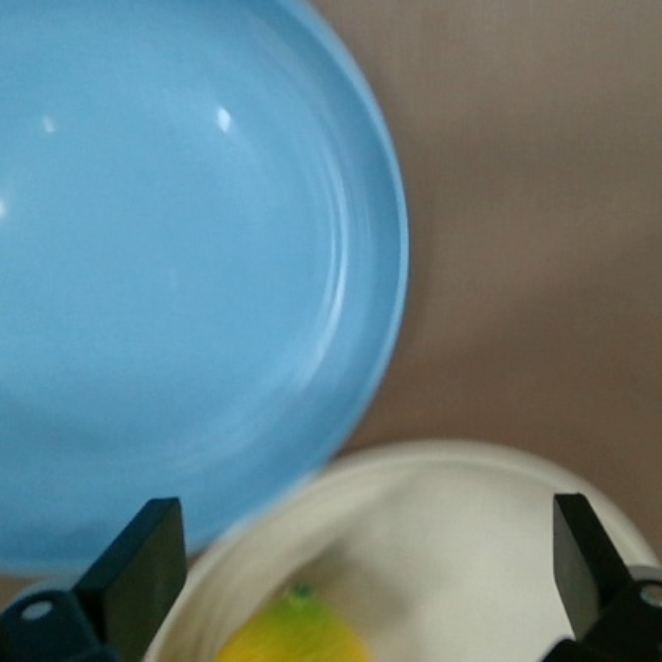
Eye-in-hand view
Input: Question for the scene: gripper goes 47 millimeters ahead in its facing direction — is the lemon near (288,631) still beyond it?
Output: no
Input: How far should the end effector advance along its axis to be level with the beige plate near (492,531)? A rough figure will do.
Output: 66 millimeters
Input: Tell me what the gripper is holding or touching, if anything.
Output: The gripper's fingers are open and there is nothing held between them.
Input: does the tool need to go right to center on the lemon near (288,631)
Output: no
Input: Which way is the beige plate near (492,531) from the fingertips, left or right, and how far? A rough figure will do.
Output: 41 millimeters to the right
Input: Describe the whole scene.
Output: A shiny blue plate and a cream-coloured dish sit next to each other on a brown surface. A yellow object with a green tip, which looks like a fruit, lies in the cream dish. Two black gripper fingers reach in from the lower left and lower right.
